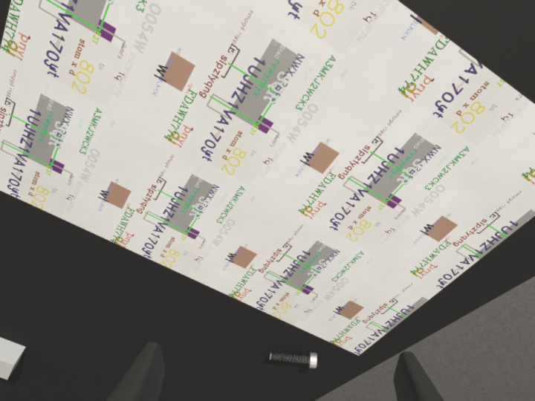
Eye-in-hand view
Straight-line range from the fingertips to the sheet of paper @ 269,148: 122 mm.
In the pointing direction, the distance still to close between the jaws and the point at 183,142 is 120 mm.
To be in line with the bolt @ 296,359, the fingertips should slide 14 mm to the right.
The point at 183,142 is positioned to the gripper's left.
Measured sideways from the fingers, the position of the point at 255,103 is 15 mm to the left.
